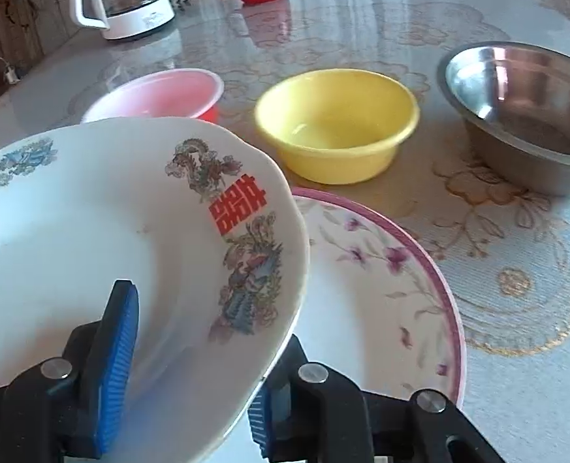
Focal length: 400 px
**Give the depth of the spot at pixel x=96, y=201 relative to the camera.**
It's 16.4 cm away.

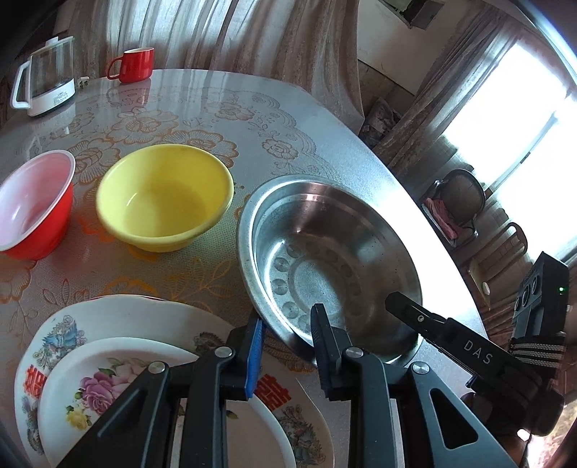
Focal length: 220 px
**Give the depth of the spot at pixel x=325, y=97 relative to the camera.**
It's 137.1 cm away.

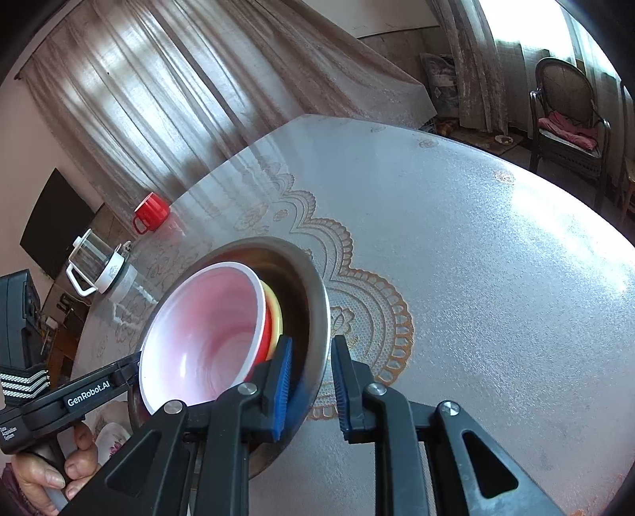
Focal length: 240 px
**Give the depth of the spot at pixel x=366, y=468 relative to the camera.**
It's 9.7 cm away.

